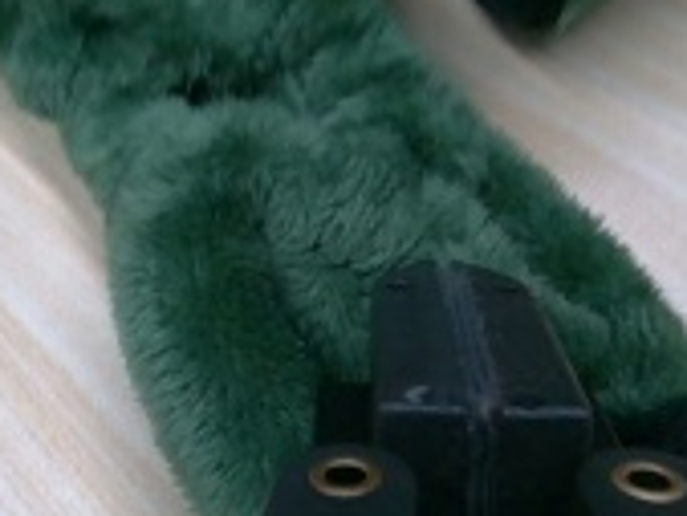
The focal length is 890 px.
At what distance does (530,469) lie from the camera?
0.073 meters

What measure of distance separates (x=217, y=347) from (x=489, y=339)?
1.20 inches

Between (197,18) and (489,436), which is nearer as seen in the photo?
(489,436)

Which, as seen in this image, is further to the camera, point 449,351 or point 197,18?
point 197,18

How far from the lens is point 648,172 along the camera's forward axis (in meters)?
0.140

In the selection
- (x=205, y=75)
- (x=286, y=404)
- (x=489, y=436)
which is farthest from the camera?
(x=205, y=75)

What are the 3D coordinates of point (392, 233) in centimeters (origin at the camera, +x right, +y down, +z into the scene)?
(0.6, -0.3, 10.2)

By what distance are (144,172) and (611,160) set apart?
2.94 inches

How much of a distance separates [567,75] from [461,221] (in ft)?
0.194

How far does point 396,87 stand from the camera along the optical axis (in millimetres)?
121

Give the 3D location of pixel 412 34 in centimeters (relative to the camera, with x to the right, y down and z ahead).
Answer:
(1.2, -4.0, 15.7)

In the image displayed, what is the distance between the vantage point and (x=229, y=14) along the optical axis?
0.429 ft

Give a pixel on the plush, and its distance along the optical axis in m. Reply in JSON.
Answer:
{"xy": [310, 188], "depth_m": 0.107}

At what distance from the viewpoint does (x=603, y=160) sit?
0.465 feet

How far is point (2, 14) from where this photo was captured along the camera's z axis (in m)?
0.148

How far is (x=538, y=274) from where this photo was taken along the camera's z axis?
0.101 metres

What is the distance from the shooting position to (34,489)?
0.125 meters

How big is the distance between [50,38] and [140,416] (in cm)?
6.0
